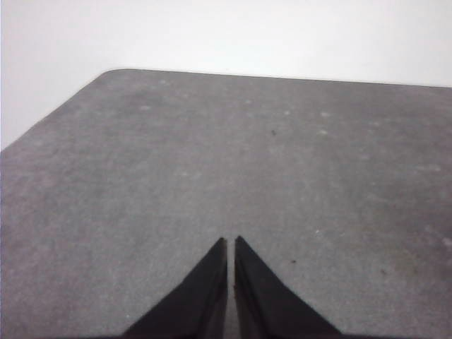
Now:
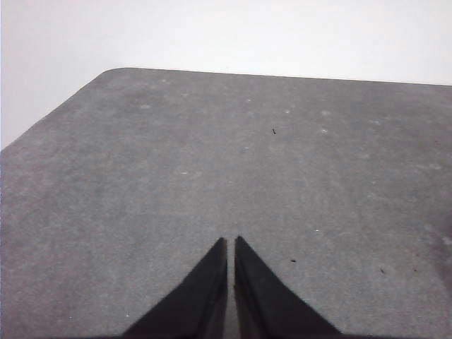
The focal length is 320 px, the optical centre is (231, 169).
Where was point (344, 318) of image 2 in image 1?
[344, 319]
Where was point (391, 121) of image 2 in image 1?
[390, 123]
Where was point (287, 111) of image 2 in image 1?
[287, 113]
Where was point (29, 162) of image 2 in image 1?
[29, 163]
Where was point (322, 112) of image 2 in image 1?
[321, 113]
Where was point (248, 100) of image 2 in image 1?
[248, 101]
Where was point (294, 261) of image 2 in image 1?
[294, 262]
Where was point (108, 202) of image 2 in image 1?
[108, 203]
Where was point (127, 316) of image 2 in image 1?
[127, 316]
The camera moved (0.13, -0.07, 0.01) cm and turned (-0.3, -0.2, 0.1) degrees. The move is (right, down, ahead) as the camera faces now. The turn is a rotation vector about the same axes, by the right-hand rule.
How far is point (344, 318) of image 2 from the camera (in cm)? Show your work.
Same point in image 1: (344, 319)
Lens distortion: small
Corrected for the turn = (344, 319) rotated by (0.3, 0.2, -0.1) degrees = (345, 317)
Shift in x = 345 - 344 = 1 px, too small to triangulate
Estimated depth ~ 23.0 cm
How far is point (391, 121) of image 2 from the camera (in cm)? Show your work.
Same point in image 1: (390, 123)
Lens distortion: small
Corrected for the turn = (390, 123) rotated by (0.3, 0.2, -0.1) degrees = (391, 121)
Shift in x = 391 - 391 = 0 px, too small to triangulate
Estimated depth ~ 53.1 cm
